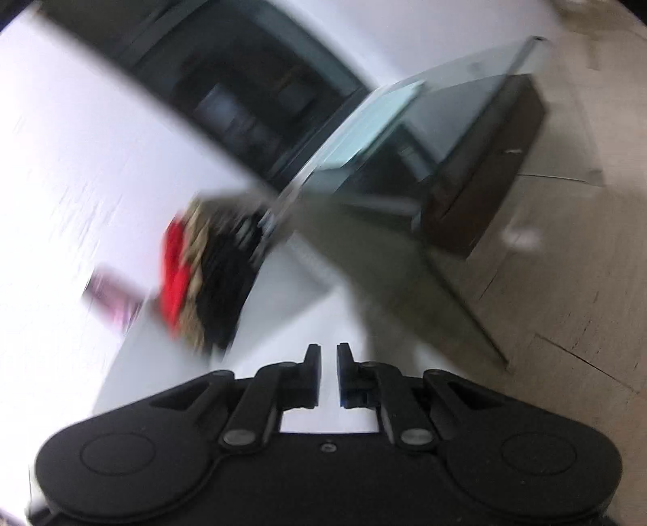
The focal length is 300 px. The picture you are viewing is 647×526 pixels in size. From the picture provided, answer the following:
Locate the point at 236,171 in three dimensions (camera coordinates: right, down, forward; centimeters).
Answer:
(-21.0, -24.3, 61.7)

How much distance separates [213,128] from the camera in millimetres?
610

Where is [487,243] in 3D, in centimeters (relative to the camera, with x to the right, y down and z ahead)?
(39.6, -9.6, 69.0)

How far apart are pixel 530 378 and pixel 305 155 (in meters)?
0.729

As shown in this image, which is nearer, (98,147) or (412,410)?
(412,410)

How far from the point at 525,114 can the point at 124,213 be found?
2.607ft

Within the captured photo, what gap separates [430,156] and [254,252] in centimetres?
28.1

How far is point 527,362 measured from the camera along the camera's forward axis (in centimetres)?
46.8

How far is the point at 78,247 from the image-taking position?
50.9 cm

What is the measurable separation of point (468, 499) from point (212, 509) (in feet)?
0.140

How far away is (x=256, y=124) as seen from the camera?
66.1cm

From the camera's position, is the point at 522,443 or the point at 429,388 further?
the point at 429,388

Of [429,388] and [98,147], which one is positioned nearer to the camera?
[429,388]

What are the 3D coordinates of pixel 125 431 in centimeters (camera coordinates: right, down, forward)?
(-4.6, 3.3, 4.9)

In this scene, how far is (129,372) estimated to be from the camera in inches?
20.60

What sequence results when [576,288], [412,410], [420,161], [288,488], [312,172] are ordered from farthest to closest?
[312,172] → [576,288] → [420,161] → [412,410] → [288,488]

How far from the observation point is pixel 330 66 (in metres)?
0.691

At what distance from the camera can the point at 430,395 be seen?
0.078m

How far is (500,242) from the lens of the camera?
663 mm

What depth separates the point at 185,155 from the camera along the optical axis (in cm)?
55.7

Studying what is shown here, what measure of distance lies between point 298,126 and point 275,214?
36.3 centimetres

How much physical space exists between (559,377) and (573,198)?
426mm

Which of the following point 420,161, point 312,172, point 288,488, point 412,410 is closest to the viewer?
point 288,488
